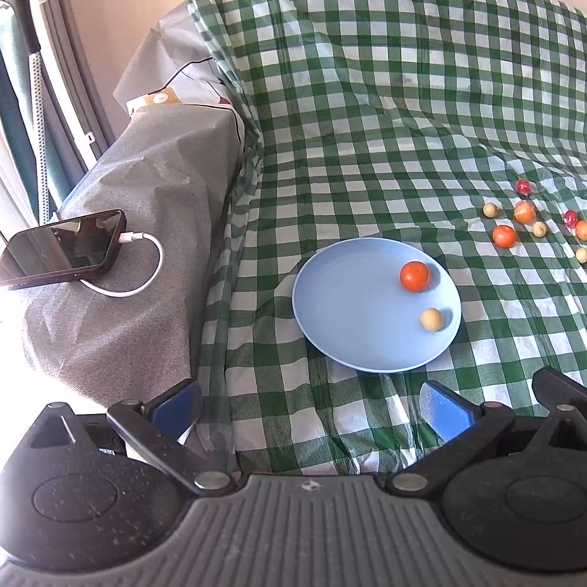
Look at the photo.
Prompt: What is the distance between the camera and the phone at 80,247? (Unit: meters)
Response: 0.248

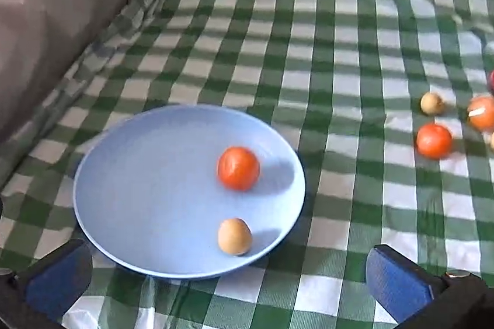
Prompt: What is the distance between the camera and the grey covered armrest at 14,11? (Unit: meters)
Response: 0.409

